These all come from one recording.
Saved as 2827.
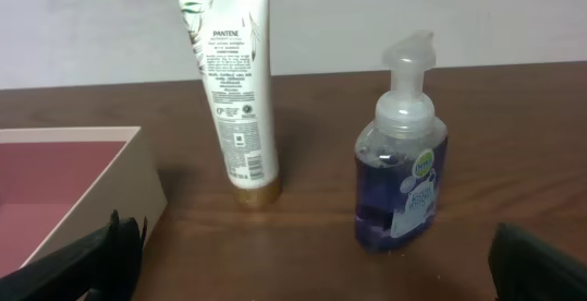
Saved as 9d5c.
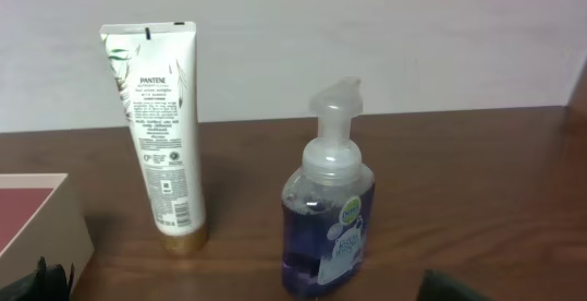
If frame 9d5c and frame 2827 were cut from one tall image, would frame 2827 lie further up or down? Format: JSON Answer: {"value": "down"}
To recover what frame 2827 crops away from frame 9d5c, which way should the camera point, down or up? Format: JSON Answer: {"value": "up"}
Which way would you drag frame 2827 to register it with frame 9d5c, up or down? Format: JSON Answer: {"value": "down"}
